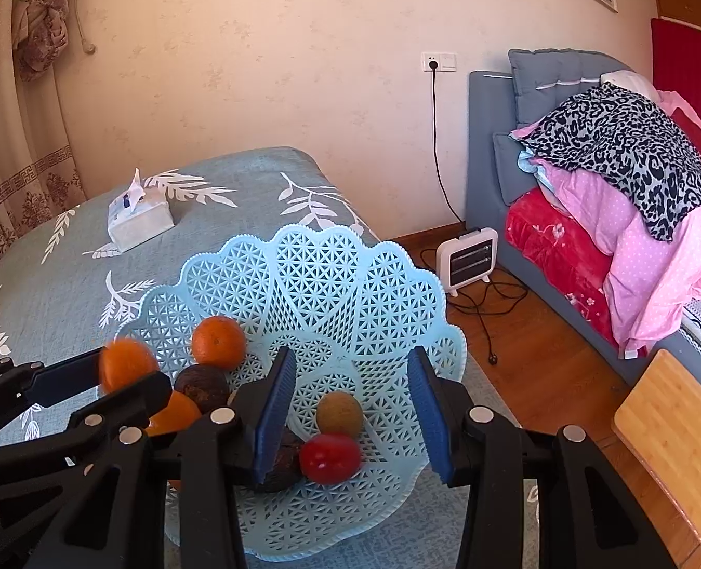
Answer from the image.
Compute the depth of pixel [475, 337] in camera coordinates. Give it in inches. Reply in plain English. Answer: It's roughly 45.3 inches from the lens.
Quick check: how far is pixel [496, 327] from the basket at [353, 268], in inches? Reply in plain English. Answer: 44.3 inches
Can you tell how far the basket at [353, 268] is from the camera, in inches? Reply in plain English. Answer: That's 8.7 inches.
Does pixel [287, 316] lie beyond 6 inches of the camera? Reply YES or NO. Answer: YES.
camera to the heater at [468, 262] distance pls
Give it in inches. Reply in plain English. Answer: About 50.4 inches.
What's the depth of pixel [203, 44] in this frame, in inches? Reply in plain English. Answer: Roughly 31.4 inches from the viewpoint.
